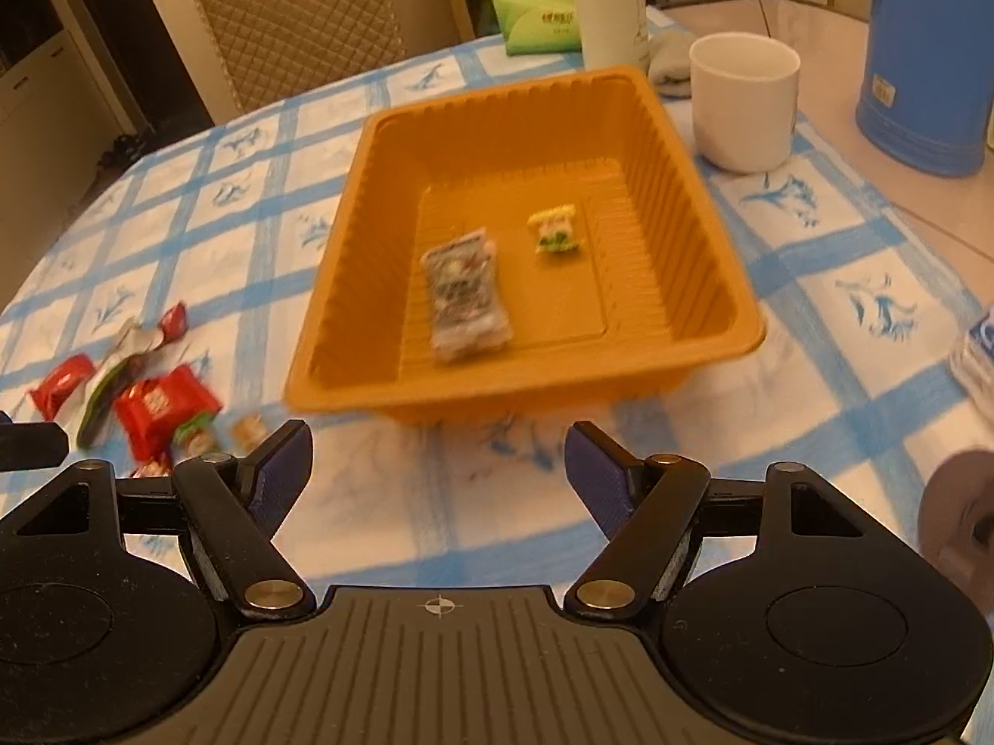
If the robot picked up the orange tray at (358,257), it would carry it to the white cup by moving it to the right in the frame.
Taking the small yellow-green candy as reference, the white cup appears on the right side in the photo.
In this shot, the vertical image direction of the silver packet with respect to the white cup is down.
